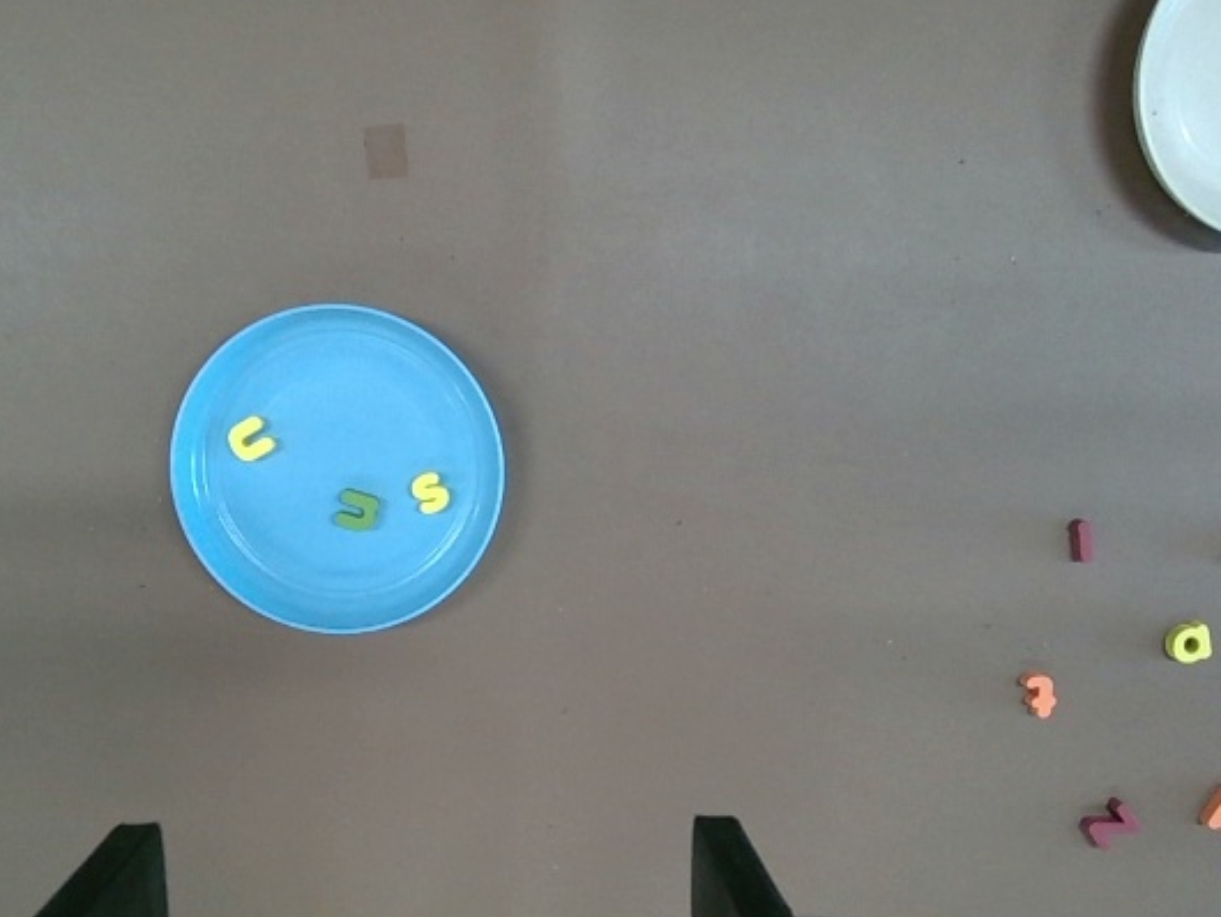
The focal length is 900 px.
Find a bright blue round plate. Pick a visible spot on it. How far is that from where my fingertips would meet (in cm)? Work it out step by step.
Where the fingertips would meet: at (434, 840), depth ≈ 16.4 cm
Bright blue round plate: at (337, 448), depth ≈ 54.8 cm
Forward = object depth − fingertip depth = 54.8 − 16.4 = 38.4 cm
Right of the fingertips ≈ -8.4 cm
Down from the fingertips ≈ -9.6 cm
Distance = √(forward² + right² + down²) = √(38.4² + (-8.4)² + (-9.6)²) = 40.5 cm
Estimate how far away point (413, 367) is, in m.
0.54
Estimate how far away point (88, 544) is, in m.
0.56
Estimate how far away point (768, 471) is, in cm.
56.5
